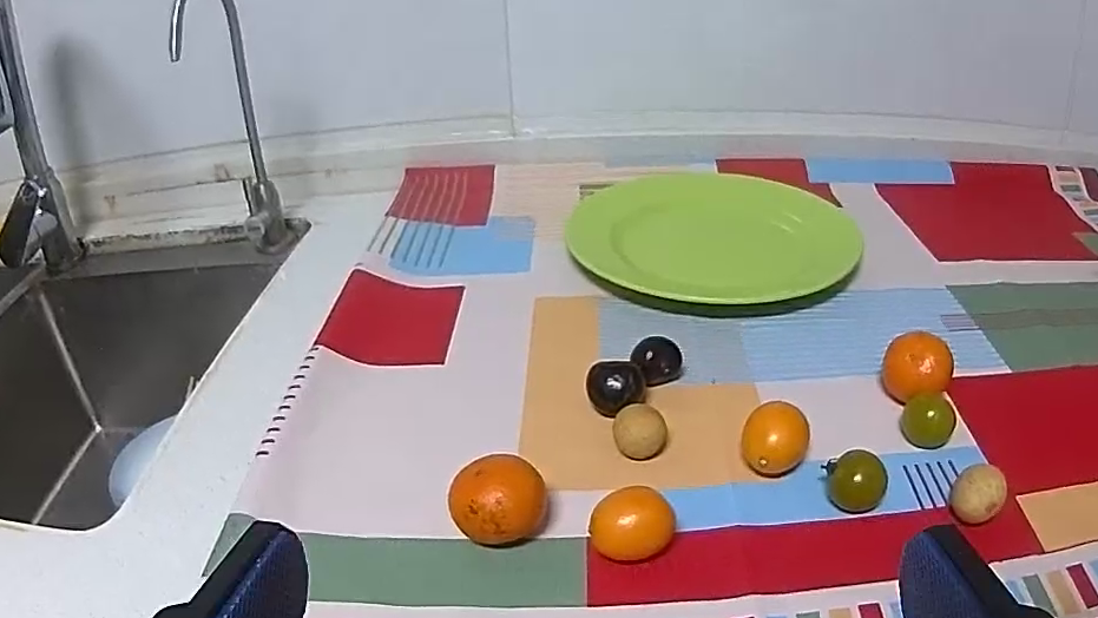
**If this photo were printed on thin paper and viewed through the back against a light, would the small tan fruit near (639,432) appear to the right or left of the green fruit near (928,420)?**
Right.

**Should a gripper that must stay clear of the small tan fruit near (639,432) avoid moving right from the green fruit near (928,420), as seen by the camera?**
No.

